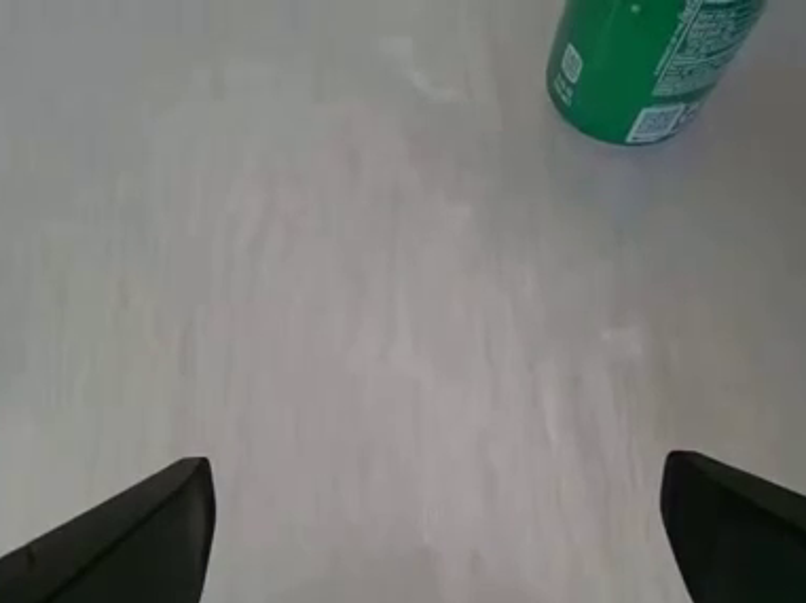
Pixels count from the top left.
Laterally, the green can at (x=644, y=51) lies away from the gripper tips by 8.1 centimetres right.
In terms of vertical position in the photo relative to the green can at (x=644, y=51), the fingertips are further down.
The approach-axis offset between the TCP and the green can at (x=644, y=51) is 16.1 centimetres.
